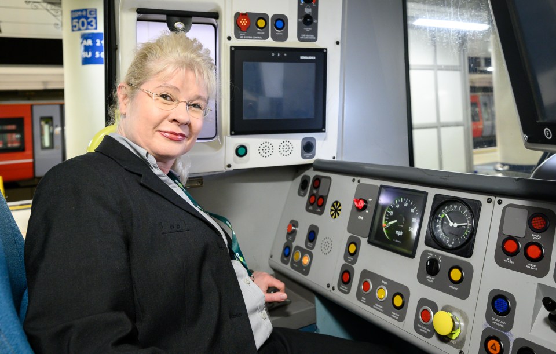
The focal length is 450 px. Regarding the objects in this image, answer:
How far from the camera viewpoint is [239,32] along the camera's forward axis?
78.2 inches

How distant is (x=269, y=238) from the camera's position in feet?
7.77

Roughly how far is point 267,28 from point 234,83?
0.29 metres

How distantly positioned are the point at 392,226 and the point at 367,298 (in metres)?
0.29

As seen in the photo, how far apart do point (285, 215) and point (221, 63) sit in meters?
0.85

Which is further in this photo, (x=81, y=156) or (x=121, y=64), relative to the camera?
(x=121, y=64)

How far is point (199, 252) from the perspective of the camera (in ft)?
3.88

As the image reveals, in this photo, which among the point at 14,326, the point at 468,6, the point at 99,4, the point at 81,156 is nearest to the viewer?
the point at 14,326

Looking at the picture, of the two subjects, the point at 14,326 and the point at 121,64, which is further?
the point at 121,64

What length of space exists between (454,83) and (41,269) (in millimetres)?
2065

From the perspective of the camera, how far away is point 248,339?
4.12ft

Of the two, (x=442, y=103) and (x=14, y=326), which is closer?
(x=14, y=326)

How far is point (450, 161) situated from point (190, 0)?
1535 mm

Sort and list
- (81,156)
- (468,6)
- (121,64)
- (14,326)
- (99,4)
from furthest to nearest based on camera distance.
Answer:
(99,4) → (468,6) → (121,64) → (81,156) → (14,326)

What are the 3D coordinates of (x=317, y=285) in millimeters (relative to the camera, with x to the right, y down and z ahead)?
(172, 478, 1978)

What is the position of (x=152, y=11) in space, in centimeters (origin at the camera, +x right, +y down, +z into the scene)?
(-51, -67, 182)

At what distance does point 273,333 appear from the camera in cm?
154

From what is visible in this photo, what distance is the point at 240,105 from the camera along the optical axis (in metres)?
2.04

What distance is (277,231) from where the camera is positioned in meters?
2.38

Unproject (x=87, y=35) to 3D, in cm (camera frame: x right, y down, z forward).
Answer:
(-114, -85, 268)

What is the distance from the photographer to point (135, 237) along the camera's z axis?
108 cm

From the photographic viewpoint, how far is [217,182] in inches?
87.2

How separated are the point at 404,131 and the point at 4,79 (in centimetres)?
587
